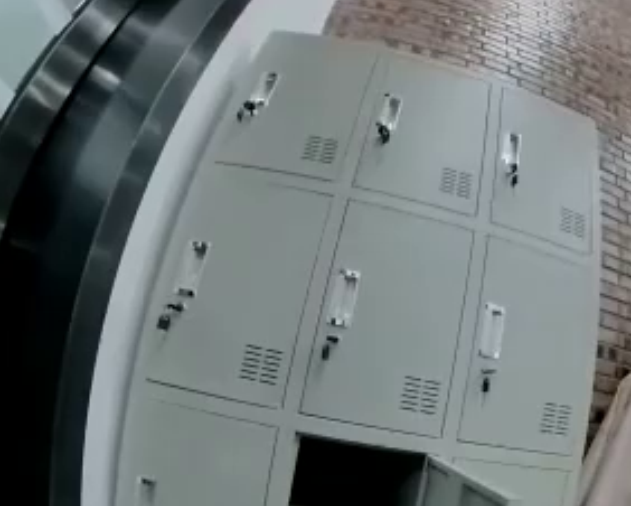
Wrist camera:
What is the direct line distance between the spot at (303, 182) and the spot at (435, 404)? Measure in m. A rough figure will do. 0.49m
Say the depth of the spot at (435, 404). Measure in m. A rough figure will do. 0.52m
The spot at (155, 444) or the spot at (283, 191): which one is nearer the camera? the spot at (155, 444)
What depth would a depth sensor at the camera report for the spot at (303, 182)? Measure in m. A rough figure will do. 0.70m
